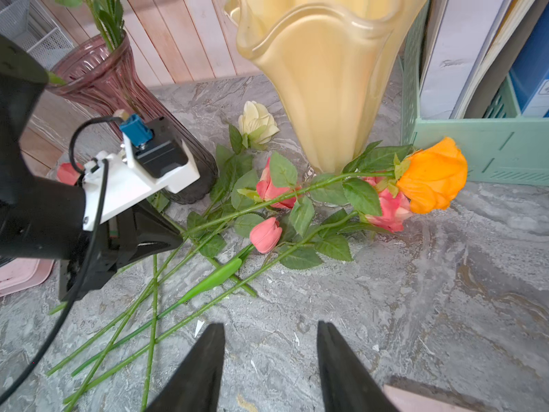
distance from camera to the purple vase @ (85, 82)? Answer: 221 mm
distance from camera to the desk @ (455, 286)? Answer: 246 mm
distance from camera to the surface at (72, 23)? Answer: 588 mm
distance from camera to the surface at (545, 168)? Answer: 244 mm
distance from camera to the surface at (90, 370)? Answer: 296 mm
